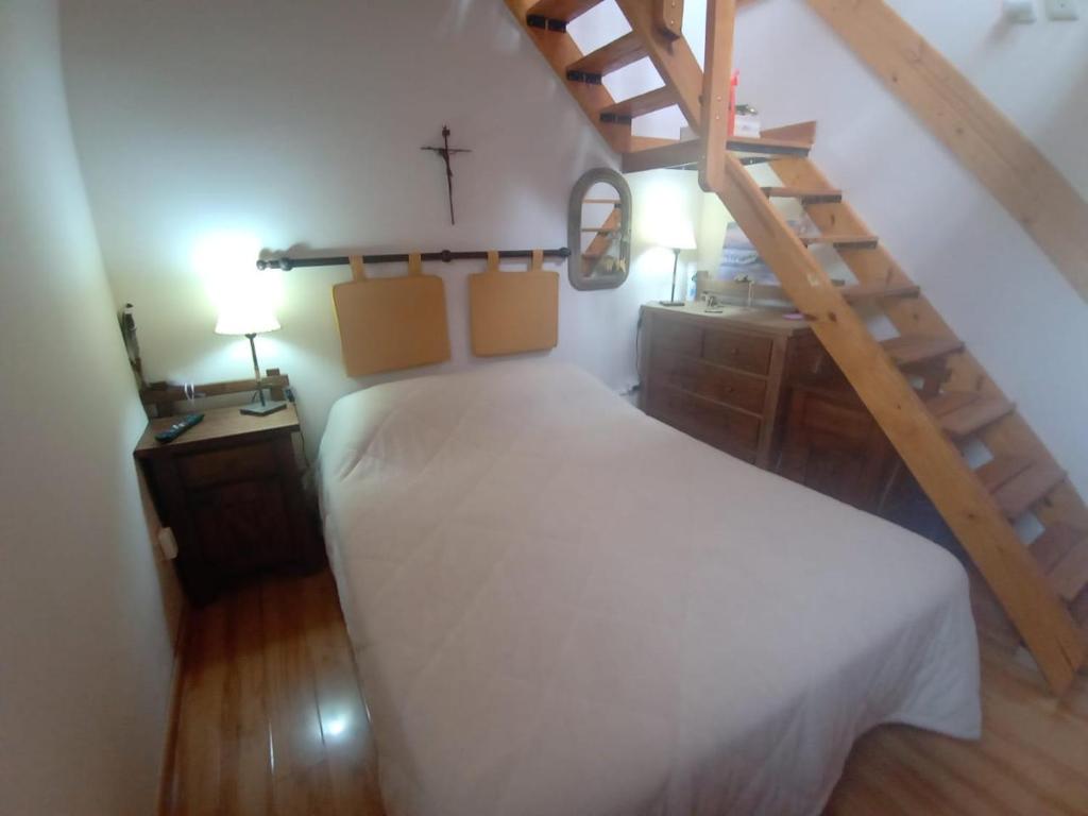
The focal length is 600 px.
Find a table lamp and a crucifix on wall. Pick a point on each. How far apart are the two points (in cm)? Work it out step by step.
Table lamp: at (250, 326), depth ≈ 173.4 cm
Crucifix on wall: at (449, 170), depth ≈ 200.2 cm
Offset in the image plane ≈ 78.0 cm
Depth offset = 200.2 − 173.4 = 26.8 cm
Distance = √(offset in the image plane² + depth offset²) = √(78.0² + 26.8²) = 82.5 cm
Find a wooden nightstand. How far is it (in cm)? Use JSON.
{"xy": [230, 498], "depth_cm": 175.1}
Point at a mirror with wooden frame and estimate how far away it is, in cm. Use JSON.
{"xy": [599, 231], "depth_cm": 236.8}
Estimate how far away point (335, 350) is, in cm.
199.9
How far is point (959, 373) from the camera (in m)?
1.978
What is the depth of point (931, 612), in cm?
123.2
